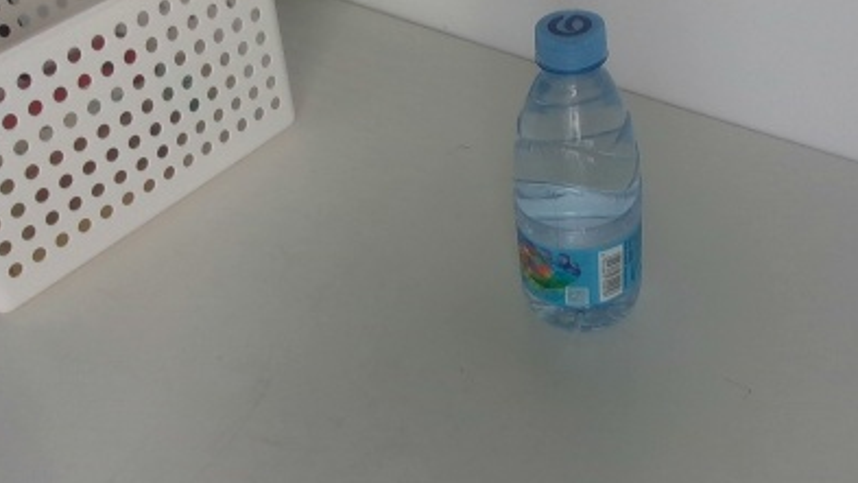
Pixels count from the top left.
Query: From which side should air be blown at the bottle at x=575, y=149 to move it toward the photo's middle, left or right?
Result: right
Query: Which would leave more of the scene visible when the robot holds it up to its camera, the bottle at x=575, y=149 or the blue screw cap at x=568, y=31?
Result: the blue screw cap
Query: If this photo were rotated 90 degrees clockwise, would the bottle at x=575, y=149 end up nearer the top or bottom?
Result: bottom
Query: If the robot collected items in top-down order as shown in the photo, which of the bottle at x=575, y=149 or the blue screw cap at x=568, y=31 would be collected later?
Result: the bottle
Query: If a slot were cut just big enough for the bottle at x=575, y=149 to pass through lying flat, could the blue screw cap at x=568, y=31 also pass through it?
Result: yes
